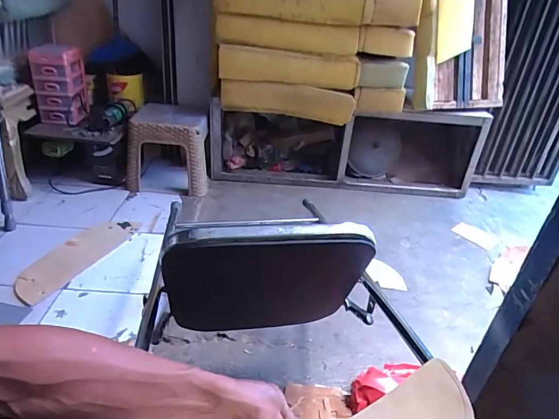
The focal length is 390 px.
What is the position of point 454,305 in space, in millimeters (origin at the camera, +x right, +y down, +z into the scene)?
(536, 292, 1188)

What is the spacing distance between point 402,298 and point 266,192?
2.536ft

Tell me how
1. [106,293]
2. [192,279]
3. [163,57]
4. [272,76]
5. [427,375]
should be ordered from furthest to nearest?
[163,57]
[272,76]
[106,293]
[192,279]
[427,375]

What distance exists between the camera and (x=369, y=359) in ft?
3.267

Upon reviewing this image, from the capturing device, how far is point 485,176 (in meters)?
2.175

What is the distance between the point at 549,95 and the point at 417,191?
3.305ft

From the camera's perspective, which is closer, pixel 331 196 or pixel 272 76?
pixel 272 76

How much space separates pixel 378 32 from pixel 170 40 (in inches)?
32.83

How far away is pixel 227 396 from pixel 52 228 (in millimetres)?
1139

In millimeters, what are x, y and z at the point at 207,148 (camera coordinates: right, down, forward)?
(-296, -251, 1595)

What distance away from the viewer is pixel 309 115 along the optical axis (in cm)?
161.2

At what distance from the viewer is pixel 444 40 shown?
1.550 metres

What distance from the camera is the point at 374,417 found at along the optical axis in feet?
1.645

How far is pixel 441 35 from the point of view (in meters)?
1.546

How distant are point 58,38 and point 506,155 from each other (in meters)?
2.278

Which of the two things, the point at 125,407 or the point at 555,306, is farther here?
the point at 555,306

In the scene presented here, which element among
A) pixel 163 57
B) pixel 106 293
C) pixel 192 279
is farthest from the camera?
pixel 163 57

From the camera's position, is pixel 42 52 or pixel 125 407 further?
pixel 42 52

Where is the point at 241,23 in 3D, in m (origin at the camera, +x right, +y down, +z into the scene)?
(-0.140, -0.691, 1.422)

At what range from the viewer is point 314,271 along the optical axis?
70.9cm

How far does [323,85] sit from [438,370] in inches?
48.08

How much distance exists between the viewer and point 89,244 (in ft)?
4.100

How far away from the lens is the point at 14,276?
1.124m
